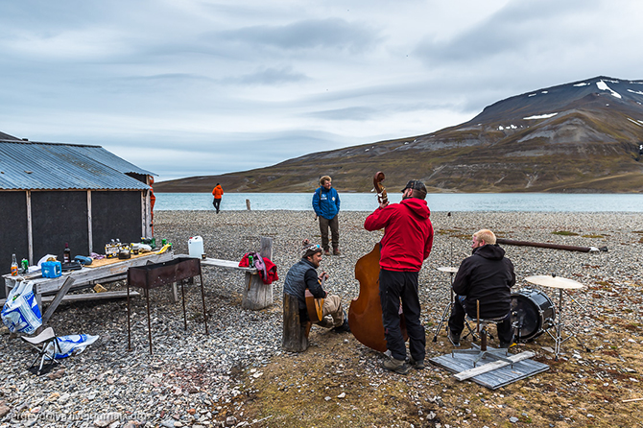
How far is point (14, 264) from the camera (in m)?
6.461
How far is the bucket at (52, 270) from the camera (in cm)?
632.8
